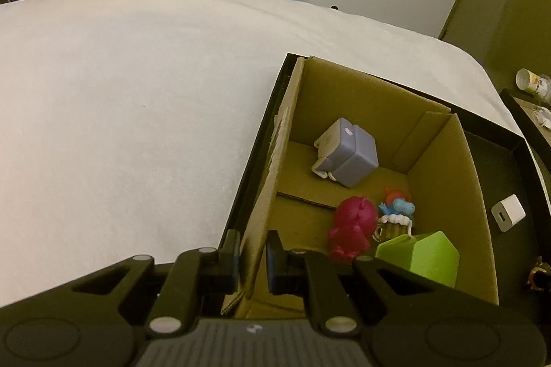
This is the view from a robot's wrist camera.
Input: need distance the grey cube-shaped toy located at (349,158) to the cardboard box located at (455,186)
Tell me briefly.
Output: Around 98 millimetres.
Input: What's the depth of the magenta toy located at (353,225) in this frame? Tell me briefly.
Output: Roughly 216 millimetres.
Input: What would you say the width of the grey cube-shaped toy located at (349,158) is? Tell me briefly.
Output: It's about 60 millimetres across.
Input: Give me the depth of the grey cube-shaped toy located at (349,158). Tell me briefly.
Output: Maybe 246 millimetres.
